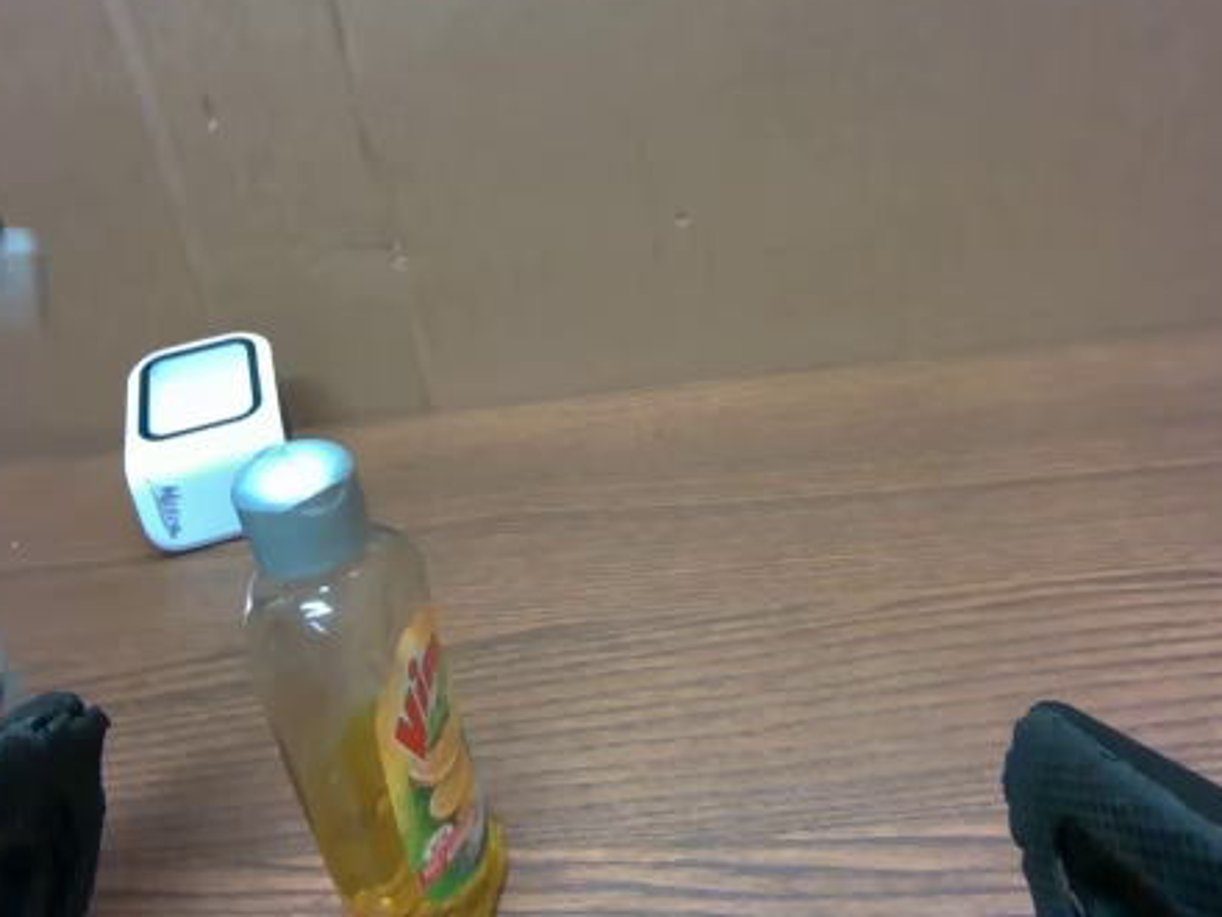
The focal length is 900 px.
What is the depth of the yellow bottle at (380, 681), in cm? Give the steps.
Physical size ≈ 4.9 cm
Opposite edges: (266, 716), (445, 662)
Size in the image = sqrt((445 - 266)^2 + (716 - 662)^2) = 187 px
Distance from the camera = focal length * physical size / size in the image = 900 * 4.9 / 187 = 23.6 cm
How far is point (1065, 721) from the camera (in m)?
0.086
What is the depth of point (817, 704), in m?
0.346
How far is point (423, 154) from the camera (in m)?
0.586
